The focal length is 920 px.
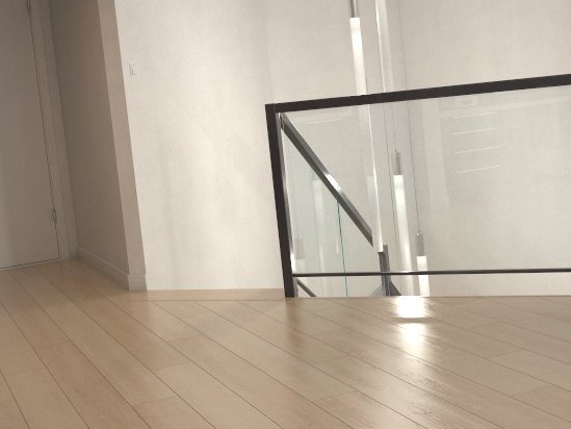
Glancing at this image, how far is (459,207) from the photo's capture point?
175 inches

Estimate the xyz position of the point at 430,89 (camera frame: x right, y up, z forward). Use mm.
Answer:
(682, 593, 4368)

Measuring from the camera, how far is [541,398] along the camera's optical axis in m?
3.05

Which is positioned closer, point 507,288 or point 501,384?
point 501,384

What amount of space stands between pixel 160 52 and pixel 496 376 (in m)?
3.14

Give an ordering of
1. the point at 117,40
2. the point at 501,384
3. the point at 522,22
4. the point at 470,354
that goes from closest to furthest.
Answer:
the point at 501,384 < the point at 470,354 < the point at 117,40 < the point at 522,22

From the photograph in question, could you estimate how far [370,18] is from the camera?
7.56 m

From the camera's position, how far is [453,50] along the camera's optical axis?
706 centimetres

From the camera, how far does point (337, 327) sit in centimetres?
413

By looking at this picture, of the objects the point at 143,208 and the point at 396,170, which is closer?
the point at 396,170

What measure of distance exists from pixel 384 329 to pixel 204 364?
0.81 metres

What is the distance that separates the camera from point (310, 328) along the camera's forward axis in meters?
4.16

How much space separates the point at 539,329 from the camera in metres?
3.81

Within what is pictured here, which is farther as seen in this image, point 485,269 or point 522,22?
point 522,22

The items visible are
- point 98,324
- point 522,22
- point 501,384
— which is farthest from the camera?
point 522,22

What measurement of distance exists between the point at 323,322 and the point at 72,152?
2.92 meters

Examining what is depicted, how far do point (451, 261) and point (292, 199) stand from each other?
851 mm

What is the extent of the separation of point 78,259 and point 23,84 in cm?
132

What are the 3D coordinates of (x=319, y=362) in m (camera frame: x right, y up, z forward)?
(0.13, -0.57, 3.64)

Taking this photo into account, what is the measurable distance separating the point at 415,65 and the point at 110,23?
10.5ft

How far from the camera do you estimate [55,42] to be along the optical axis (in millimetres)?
6441

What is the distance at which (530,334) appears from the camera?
12.3ft

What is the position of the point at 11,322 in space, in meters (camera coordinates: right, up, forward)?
(-1.45, -0.57, 4.86)
